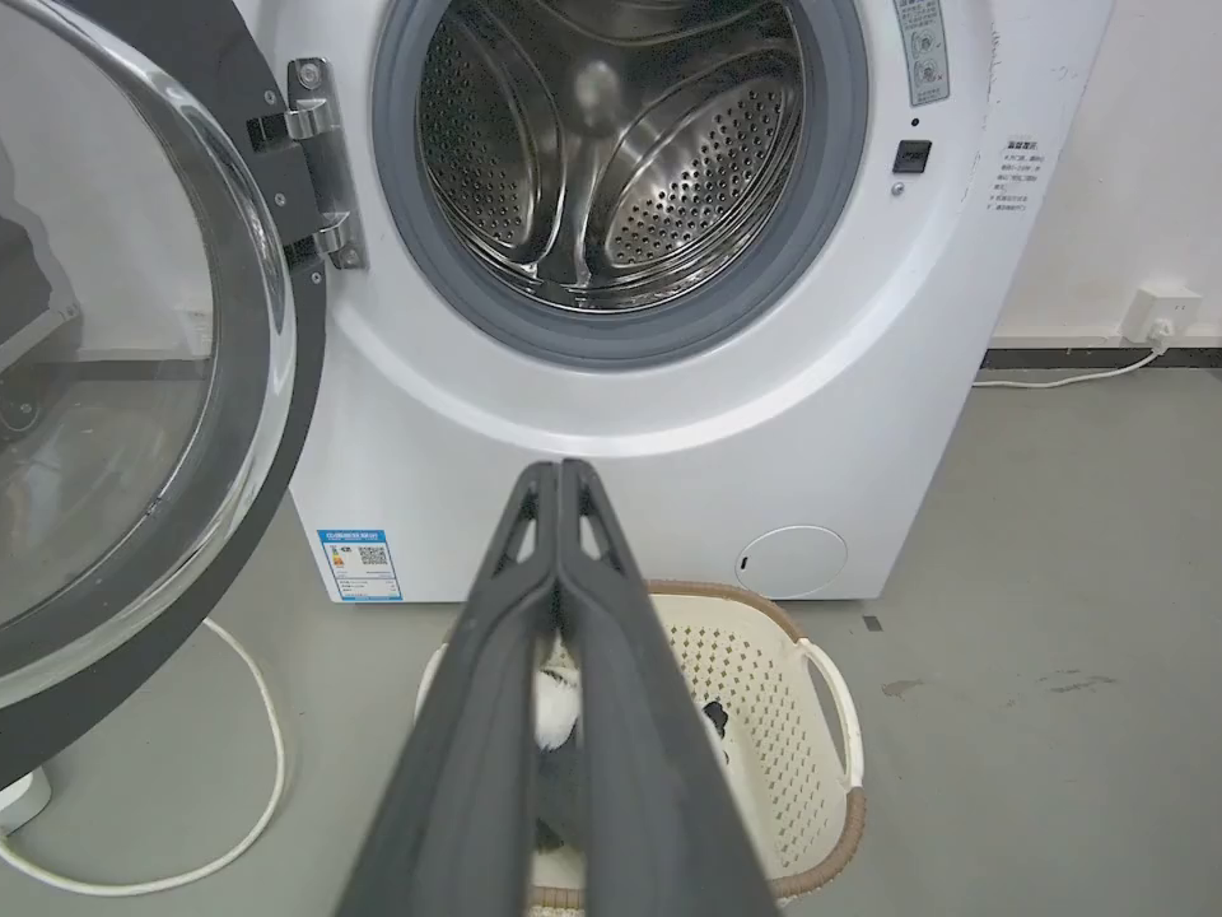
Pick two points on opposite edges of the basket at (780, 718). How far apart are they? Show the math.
True size ≈ 22.1 cm
Edges: (726, 586), (842, 869)
Size in pixels = √((842 − 726)² + (869 − 586)²) = 306 px
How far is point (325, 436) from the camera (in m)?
0.55
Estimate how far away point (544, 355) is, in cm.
52.7
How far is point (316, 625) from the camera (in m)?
0.70
